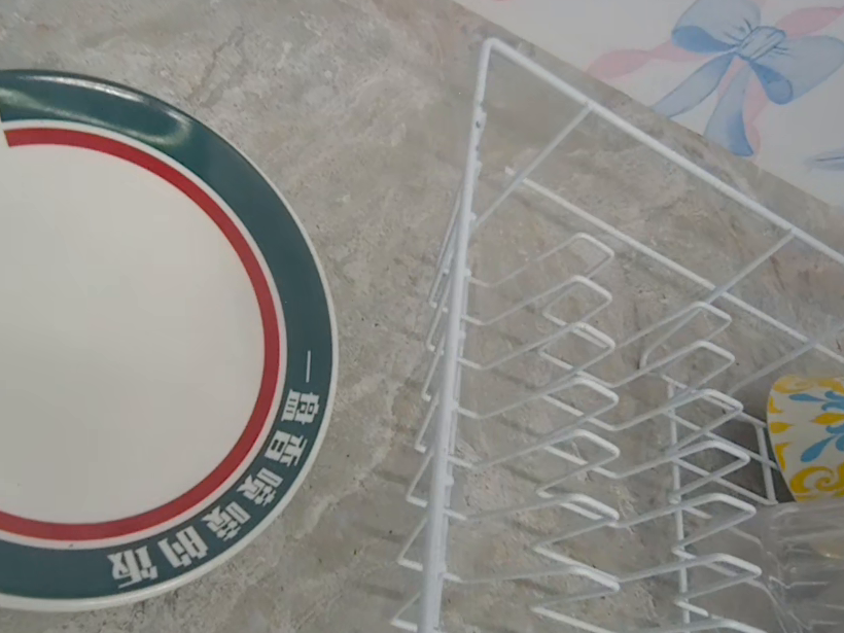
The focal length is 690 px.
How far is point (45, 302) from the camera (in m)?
0.269
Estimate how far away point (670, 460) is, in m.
0.401
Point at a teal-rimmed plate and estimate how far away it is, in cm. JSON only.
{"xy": [45, 324], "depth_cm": 26.6}
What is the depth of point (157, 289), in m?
0.292
